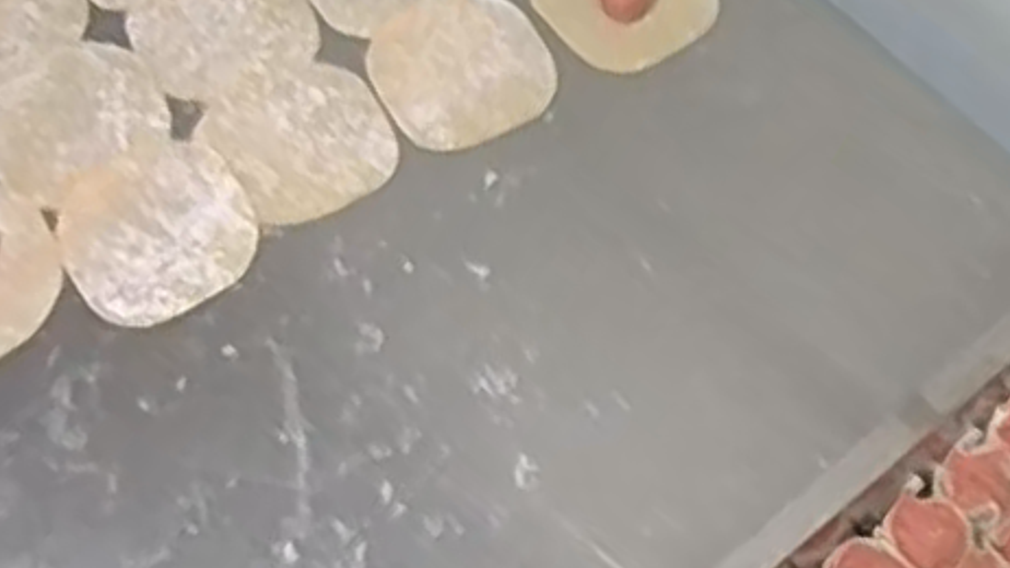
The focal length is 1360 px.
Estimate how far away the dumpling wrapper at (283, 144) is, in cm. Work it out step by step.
Edges: (236, 179), (374, 96)
Physical span ≈ 7.2 cm
Apparent span = √((374 − 236)² + (179 − 96)²) = 161 px
Distance from the camera = focal length × physical span ÷ apparent span = 1360 × 7.2 ÷ 161 = 60.8 cm
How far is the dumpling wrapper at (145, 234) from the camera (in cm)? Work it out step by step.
Edges: (67, 276), (242, 189)
Physical span ≈ 8.3 cm
Apparent span = √((242 − 67)² + (276 − 189)²) = 195 px
Distance from the camera = focal length × physical span ÷ apparent span = 1360 × 8.3 ÷ 195 = 57.9 cm
